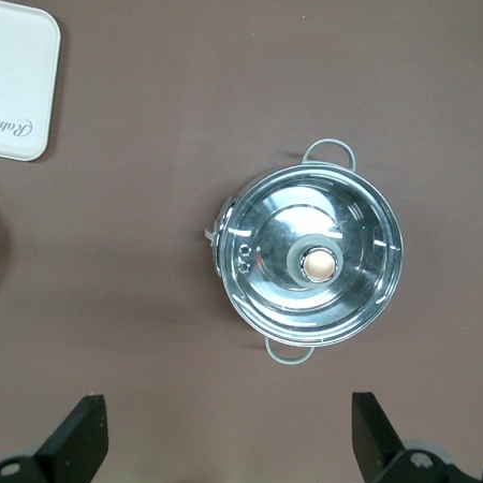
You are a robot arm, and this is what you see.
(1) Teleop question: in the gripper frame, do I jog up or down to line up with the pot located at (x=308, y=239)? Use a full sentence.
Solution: For pointing at the pot located at (x=308, y=239), the required vertical shift in the tool frame is up.
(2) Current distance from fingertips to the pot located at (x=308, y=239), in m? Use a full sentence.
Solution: Right now, the pot located at (x=308, y=239) is 0.361 m from the gripper tips.
